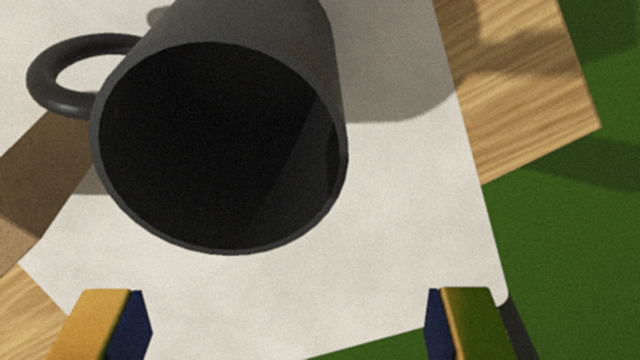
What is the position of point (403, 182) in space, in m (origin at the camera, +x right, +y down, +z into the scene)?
(0.051, 0.002, 0.309)

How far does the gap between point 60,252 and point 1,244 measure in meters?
0.14

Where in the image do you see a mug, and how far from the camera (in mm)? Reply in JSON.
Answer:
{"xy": [213, 121], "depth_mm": 269}

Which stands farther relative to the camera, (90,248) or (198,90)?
(90,248)

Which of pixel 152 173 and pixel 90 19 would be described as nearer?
pixel 152 173

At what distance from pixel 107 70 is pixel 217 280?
156mm

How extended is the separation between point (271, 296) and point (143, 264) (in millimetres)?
89

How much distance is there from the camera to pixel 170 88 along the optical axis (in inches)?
9.79

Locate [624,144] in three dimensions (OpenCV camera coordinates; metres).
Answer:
(0.673, -0.078, 1.130)

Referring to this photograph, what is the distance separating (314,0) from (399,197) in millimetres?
132

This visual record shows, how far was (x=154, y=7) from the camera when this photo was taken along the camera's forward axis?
251 millimetres

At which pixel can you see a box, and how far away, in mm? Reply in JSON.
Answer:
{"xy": [39, 181], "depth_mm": 223}

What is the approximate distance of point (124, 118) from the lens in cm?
19.1

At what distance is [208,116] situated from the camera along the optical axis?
0.27 metres

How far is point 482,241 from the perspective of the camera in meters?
0.34

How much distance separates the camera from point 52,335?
0.38 meters

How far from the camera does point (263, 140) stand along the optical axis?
0.865ft

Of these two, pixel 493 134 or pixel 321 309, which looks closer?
pixel 493 134

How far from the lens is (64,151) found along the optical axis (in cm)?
24.6
